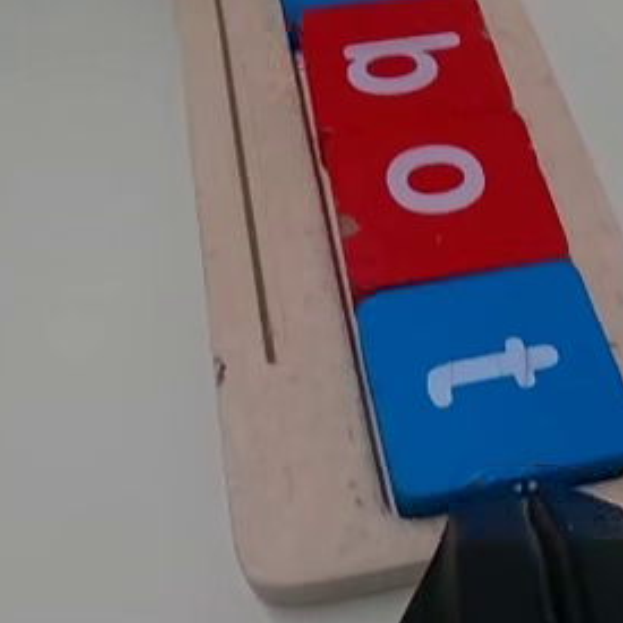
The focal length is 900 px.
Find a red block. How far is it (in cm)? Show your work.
Pixel: (440, 198)
Edges: (340, 219), (541, 176)
Span in the image = sqrt((541 - 340)**2 + (219 - 176)**2) = 206 px
Actual span ~ 3.2 cm
Distance = focal length * actual span / span in the image = 900 * 3.2 / 206 = 14.0 cm
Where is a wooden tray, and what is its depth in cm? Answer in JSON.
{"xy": [316, 526], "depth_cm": 12.0}
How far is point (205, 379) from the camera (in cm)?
13.4
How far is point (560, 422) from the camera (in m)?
0.118
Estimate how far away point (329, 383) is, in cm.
13.0
